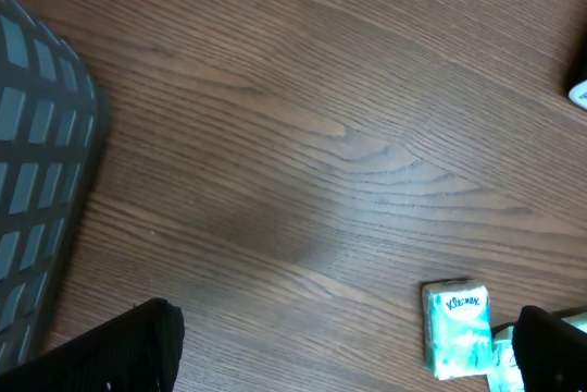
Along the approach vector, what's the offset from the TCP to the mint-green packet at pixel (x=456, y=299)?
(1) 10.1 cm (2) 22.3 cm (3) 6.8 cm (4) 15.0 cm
(4) 15.0 cm
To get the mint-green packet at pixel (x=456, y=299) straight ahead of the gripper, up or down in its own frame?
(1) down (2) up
(1) down
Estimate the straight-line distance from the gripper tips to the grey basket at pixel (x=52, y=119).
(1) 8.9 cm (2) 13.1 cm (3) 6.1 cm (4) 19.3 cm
(4) 19.3 cm
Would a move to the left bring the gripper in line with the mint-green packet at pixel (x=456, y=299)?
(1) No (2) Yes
(1) No
